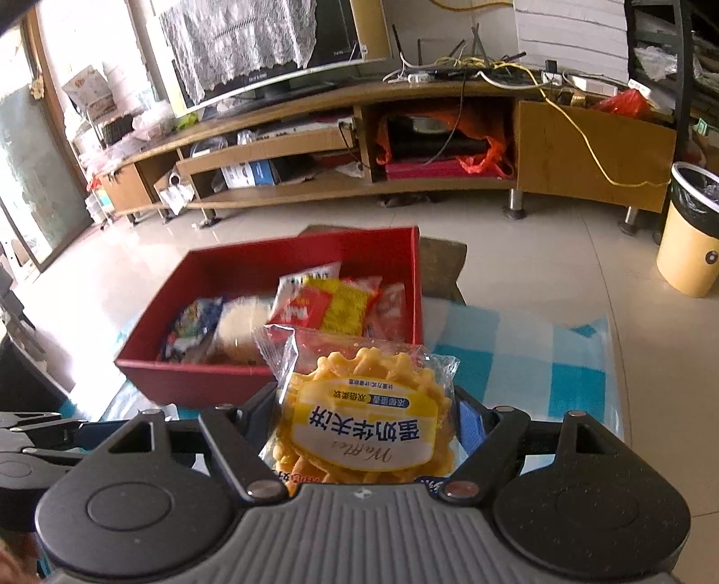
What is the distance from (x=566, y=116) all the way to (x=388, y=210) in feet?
1.976

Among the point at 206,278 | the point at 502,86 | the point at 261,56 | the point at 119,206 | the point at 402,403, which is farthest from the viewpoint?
the point at 119,206

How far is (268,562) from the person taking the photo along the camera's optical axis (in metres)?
0.037

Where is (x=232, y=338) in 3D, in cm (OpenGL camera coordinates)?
(-11.9, -2.3, -29.1)

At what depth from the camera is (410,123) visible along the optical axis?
81.0cm

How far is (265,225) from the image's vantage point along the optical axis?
3.629 ft

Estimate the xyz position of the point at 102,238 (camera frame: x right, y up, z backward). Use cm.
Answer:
(-164.6, 46.7, -161.2)

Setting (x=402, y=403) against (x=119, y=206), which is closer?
(x=402, y=403)

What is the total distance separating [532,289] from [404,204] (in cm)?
50.1

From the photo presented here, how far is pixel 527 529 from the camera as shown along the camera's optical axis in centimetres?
4.2

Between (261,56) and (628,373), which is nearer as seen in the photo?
(628,373)

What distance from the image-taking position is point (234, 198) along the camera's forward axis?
1.054 m

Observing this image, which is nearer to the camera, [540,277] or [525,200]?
[540,277]

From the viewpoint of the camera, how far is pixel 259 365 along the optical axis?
287 mm

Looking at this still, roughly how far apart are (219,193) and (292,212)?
306 millimetres

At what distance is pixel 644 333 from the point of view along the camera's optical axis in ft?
1.726

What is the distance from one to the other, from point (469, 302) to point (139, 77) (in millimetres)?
1837

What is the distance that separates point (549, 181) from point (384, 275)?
0.603 m

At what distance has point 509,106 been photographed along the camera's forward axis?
749 mm

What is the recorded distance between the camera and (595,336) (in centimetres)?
27.0

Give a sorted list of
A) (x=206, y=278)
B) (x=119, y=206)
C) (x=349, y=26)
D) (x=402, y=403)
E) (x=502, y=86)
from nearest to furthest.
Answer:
1. (x=402, y=403)
2. (x=206, y=278)
3. (x=502, y=86)
4. (x=349, y=26)
5. (x=119, y=206)

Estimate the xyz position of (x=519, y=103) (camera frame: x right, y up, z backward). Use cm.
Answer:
(35.3, 47.0, -58.8)

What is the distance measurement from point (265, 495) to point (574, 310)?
731 mm
